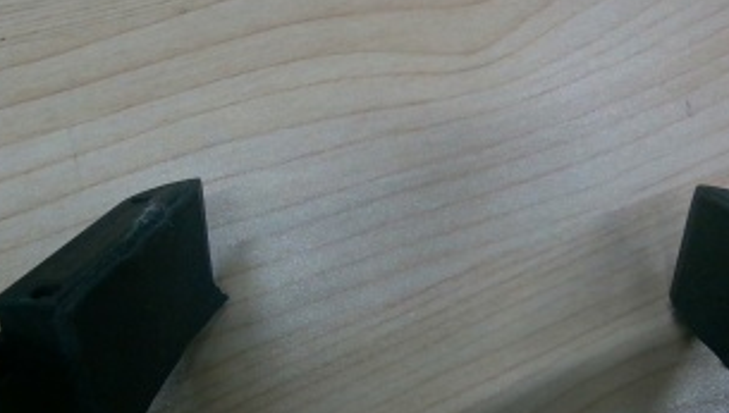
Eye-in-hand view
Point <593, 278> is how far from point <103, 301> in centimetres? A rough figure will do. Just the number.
8

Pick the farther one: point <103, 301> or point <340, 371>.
point <340, 371>

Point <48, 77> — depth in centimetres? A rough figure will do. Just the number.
12

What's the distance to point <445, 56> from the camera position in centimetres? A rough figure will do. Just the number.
12

